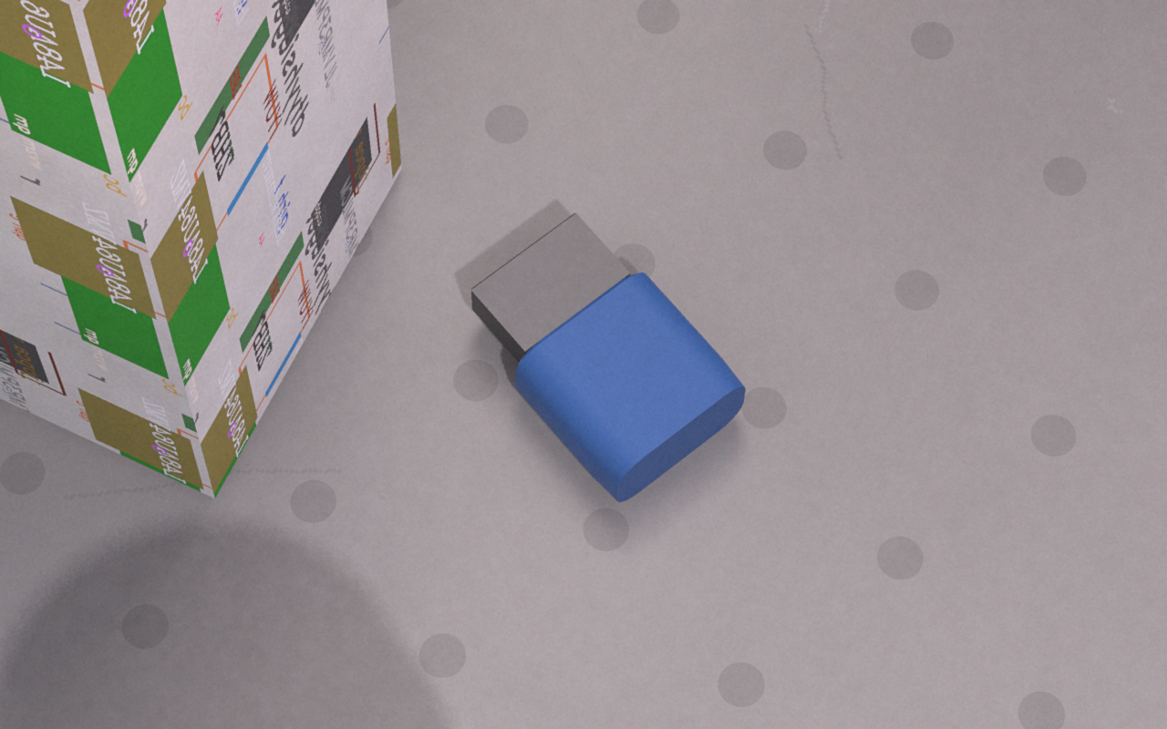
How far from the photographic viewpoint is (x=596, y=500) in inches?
19.59

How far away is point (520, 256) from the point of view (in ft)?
1.64

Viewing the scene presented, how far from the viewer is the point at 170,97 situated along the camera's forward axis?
0.39 m

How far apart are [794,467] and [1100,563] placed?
0.164ft

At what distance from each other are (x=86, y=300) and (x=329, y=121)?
4.9 centimetres

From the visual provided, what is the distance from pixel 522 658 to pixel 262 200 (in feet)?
0.28

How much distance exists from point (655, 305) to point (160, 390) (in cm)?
8.1

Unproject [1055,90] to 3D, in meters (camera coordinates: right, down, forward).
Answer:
(0.079, -0.046, 0.527)

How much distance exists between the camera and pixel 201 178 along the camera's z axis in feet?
1.38

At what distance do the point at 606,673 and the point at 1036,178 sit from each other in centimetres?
11.1

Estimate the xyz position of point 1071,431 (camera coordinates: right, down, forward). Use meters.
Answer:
(0.078, 0.011, 0.503)

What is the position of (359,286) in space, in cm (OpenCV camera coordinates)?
(-3.6, -1.3, 51.1)

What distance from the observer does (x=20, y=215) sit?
16.62 inches

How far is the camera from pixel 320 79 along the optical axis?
1.485ft

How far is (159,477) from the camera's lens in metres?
0.50

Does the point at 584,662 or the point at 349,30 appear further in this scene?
the point at 584,662

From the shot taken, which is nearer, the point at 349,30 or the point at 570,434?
the point at 349,30

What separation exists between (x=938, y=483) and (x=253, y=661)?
0.11 meters

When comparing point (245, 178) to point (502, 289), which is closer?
point (245, 178)

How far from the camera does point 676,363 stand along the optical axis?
1.609ft

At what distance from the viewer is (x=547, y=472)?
499 mm
